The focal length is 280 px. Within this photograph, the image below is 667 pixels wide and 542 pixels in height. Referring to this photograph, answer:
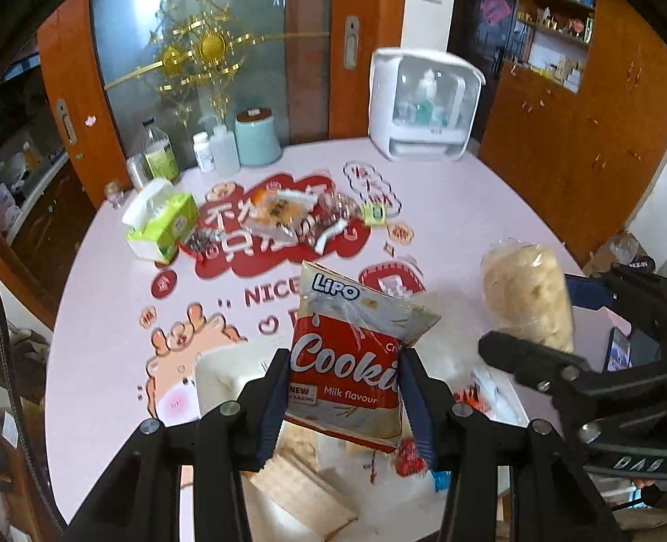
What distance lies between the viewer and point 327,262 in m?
0.458

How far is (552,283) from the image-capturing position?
3.82 inches

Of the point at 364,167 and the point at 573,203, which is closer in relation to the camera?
the point at 364,167

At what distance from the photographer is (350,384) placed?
108 millimetres

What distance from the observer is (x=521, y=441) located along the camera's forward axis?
57 mm

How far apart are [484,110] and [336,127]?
209.0 cm

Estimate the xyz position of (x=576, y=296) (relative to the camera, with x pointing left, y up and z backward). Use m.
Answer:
(-0.143, -0.013, -0.118)

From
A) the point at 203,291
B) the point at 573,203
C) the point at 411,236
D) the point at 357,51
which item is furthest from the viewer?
the point at 573,203

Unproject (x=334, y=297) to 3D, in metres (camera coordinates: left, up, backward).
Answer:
(-0.001, -0.011, -0.116)

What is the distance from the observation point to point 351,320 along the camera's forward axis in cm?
11.4

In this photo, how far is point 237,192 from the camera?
0.589 m

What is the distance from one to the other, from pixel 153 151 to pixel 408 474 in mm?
791

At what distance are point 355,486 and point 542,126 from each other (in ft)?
7.406

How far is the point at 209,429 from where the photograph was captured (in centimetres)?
6.3

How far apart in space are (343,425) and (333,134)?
32.17 inches

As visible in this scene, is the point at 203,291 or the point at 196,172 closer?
the point at 203,291

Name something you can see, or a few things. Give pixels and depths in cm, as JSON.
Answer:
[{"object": "green tissue box", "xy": [162, 222], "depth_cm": 42.9}, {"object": "teal canister", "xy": [257, 136], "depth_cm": 59.3}, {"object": "white appliance", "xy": [425, 106], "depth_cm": 58.0}]

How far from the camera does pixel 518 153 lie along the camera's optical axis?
5.567ft
